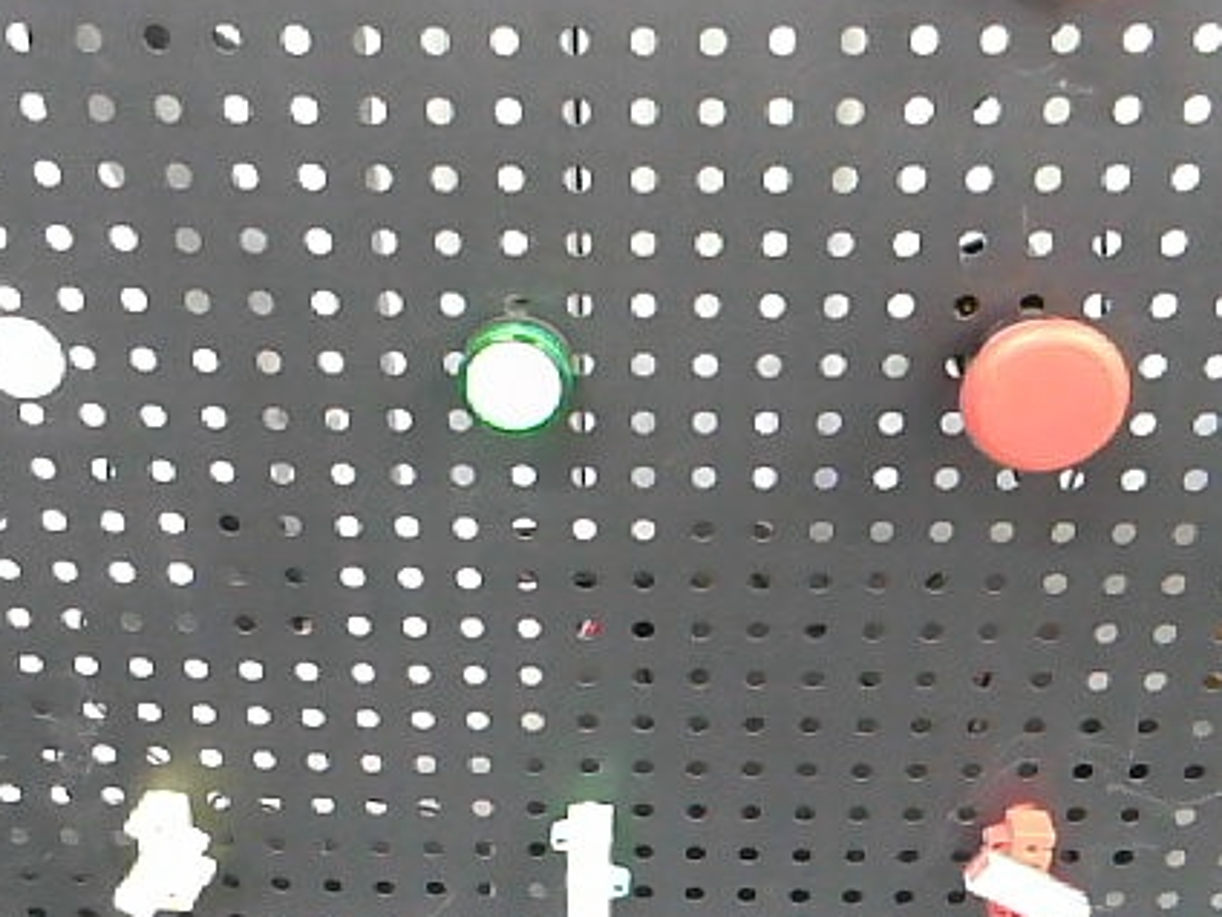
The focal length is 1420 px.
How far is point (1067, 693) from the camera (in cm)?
40.0
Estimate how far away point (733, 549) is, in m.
0.38
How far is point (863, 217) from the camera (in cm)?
33.9
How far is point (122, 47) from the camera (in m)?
0.33
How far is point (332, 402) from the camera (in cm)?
36.3
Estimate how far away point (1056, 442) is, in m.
0.34
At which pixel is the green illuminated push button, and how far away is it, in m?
(517, 376), 0.346 m
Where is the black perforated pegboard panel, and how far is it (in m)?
(451, 494), 0.375 m
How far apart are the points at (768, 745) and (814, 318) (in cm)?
12.9
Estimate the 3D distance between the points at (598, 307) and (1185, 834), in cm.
23.8
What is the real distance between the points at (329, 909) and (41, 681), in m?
0.11
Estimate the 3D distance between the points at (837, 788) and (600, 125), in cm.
20.2
